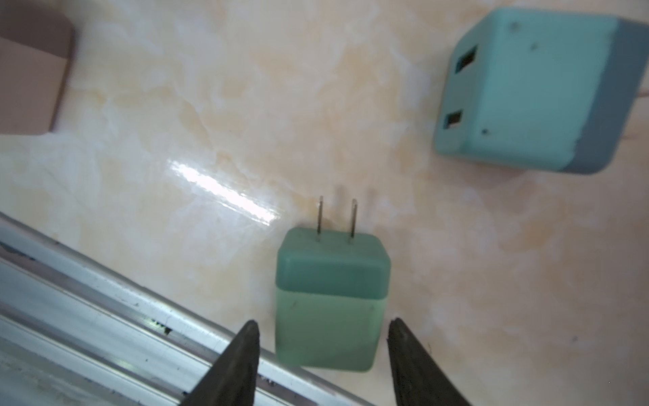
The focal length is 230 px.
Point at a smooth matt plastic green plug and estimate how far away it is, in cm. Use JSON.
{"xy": [330, 316], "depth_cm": 8.2}
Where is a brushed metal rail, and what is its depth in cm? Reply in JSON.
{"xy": [88, 316], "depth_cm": 11.4}
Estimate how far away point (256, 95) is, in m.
0.092
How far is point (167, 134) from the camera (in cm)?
9.6
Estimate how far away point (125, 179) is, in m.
0.101
